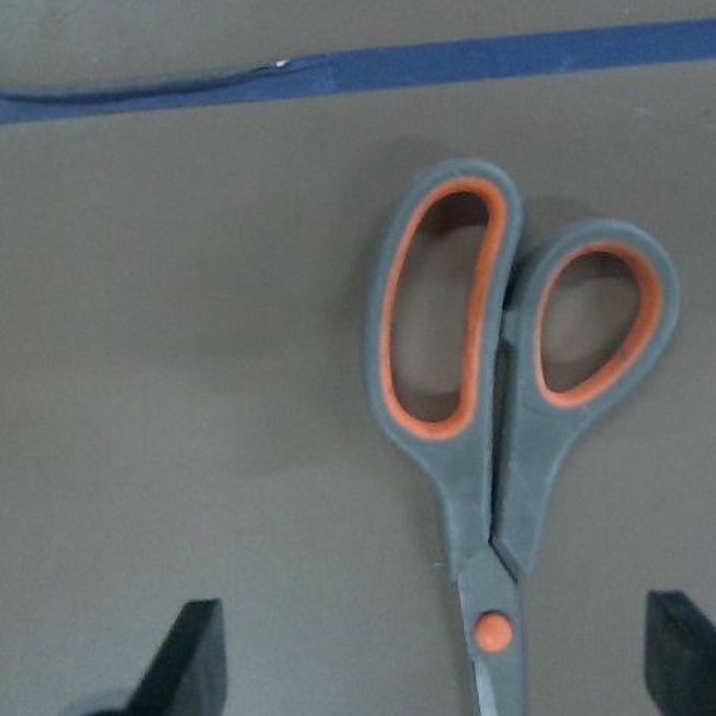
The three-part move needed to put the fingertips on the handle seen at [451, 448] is 0.6 centimeters to the right, 3.4 centimeters up and 1.6 centimeters forward.
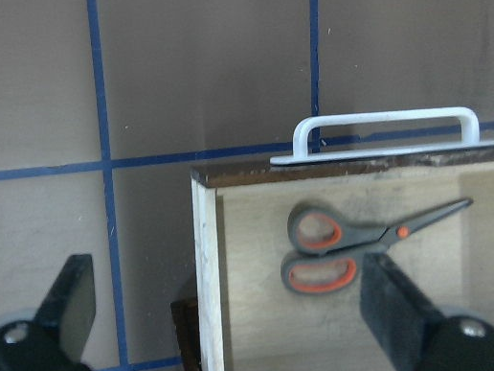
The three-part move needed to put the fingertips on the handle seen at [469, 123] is 21.8 centimeters to the right, 1.3 centimeters up and 23.6 centimeters forward.
